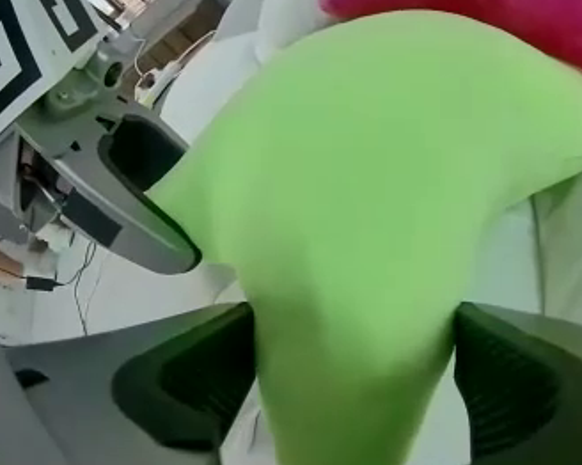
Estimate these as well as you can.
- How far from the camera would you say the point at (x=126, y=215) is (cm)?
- 11.9 cm
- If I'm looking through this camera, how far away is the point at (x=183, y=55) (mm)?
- 805 mm
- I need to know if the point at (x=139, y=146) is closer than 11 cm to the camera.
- nope
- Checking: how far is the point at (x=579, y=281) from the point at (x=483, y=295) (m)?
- 0.058 m
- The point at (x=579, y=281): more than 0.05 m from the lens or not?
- yep
